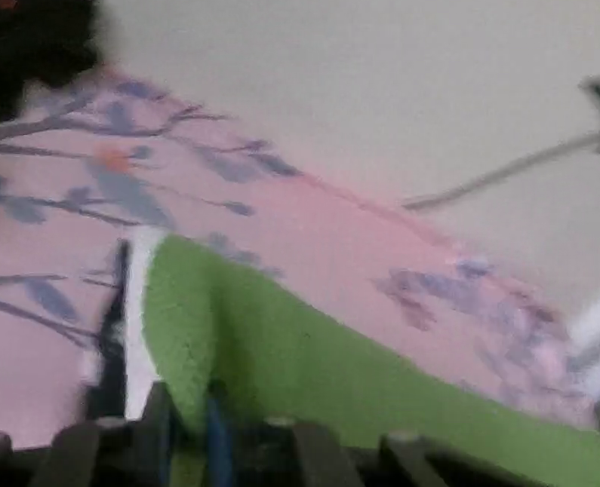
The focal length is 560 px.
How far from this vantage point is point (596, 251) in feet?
2.034

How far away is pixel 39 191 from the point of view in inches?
10.18

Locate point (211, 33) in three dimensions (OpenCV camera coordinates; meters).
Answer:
(-0.060, -0.153, 0.388)

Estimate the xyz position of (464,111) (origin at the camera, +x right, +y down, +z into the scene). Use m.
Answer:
(0.145, -0.113, 0.468)

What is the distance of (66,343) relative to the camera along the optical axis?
21.0 cm

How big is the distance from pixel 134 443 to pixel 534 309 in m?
0.637

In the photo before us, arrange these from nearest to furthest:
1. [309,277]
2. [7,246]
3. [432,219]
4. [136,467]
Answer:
[136,467]
[7,246]
[309,277]
[432,219]

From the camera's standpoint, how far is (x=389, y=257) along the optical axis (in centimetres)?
47.3

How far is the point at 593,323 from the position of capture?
687 millimetres

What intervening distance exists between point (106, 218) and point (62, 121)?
0.269 feet

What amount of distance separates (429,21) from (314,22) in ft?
0.299

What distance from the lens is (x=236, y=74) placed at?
1.361 feet

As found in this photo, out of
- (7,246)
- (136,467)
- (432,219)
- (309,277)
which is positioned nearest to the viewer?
(136,467)

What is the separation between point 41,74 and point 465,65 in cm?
32.3

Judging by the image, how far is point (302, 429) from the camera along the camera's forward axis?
99 millimetres

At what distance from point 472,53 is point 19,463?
1.448 feet

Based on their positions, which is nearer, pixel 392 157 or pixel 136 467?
pixel 136 467

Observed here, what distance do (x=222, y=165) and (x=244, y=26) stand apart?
0.104 m

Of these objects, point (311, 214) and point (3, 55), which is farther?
point (311, 214)

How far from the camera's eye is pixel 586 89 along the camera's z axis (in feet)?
1.530

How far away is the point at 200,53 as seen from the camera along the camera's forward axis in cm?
39.8

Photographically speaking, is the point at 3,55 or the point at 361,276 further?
the point at 361,276

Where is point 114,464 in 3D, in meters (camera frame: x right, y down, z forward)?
(-0.030, 0.037, 0.086)
